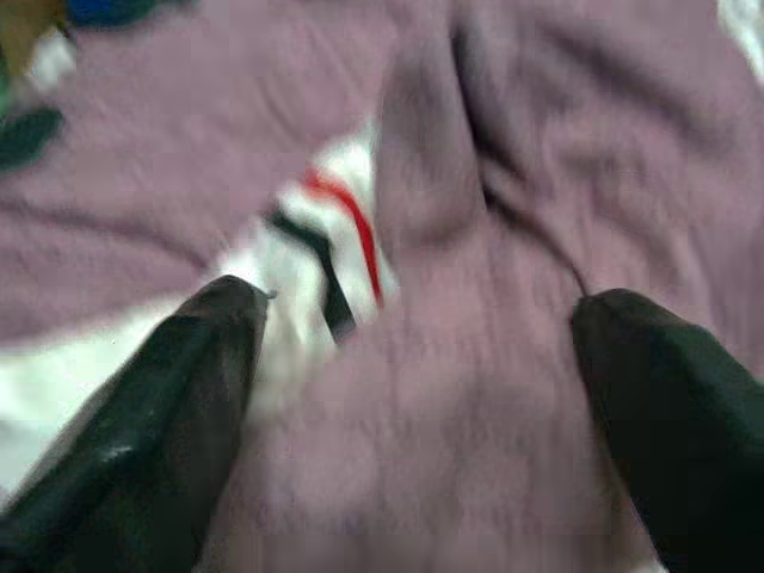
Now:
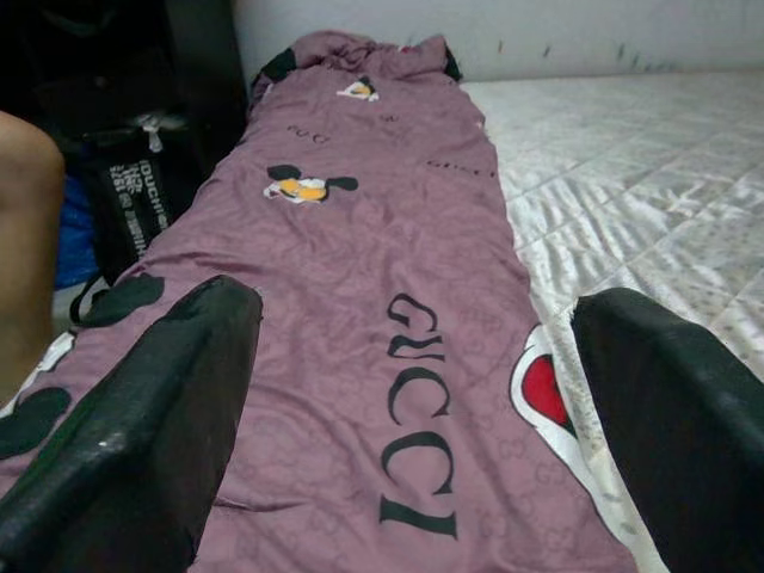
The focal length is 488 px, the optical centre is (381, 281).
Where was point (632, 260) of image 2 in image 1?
out of view
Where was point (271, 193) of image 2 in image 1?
out of view
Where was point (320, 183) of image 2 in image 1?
out of view
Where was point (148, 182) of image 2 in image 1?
out of view
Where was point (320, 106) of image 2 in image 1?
out of view
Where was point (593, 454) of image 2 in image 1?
out of view
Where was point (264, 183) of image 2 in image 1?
out of view
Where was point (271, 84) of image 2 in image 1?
out of view
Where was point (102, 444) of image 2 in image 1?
on the gripper
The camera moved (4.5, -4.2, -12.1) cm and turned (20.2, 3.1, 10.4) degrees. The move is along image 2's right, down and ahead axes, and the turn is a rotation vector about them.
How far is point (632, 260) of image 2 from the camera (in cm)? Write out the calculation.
In image 1: out of view, so can't triangulate
Depth: about 50.5 cm
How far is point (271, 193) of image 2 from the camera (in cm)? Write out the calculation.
In image 1: out of view, so can't triangulate
Depth: about 64.3 cm
